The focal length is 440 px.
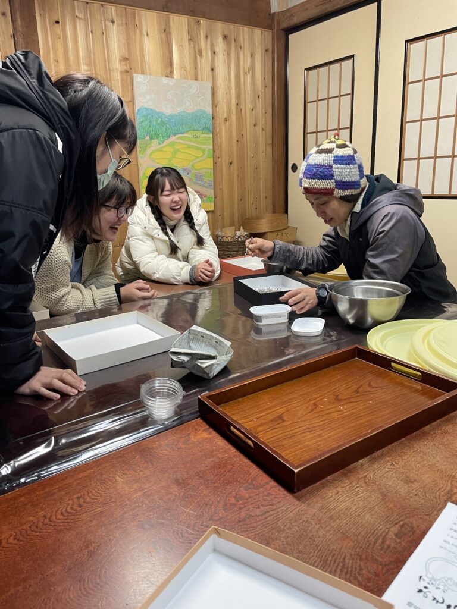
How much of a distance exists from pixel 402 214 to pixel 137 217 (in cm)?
157

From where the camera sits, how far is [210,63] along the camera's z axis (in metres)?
4.20

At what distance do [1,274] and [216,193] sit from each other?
12.5 feet

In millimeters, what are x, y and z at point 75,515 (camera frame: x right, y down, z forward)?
(-222, 307, 646)

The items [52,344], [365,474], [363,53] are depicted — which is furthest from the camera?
[363,53]

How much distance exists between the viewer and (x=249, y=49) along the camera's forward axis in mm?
4418

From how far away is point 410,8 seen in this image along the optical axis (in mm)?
3455

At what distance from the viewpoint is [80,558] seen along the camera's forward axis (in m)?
0.57

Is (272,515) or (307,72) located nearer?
(272,515)

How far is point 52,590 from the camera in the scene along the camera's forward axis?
1.73 feet

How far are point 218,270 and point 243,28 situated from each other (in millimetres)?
3199

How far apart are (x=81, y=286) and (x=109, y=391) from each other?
3.11 feet

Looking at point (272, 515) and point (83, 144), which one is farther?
point (83, 144)

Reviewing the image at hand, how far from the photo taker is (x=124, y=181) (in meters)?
1.68

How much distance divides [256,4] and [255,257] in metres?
3.20

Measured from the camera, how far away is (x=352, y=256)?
6.20ft

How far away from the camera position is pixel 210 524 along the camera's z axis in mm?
615

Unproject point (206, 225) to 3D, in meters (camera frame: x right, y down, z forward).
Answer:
(-0.14, -0.50, 2.82)

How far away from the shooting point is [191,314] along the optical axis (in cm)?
154

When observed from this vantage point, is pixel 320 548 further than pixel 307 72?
No

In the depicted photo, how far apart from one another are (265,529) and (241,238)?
11.8 feet

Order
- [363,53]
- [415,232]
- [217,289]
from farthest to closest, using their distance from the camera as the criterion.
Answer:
[363,53]
[217,289]
[415,232]

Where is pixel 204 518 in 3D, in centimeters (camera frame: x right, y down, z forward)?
(-3, 30, 63)
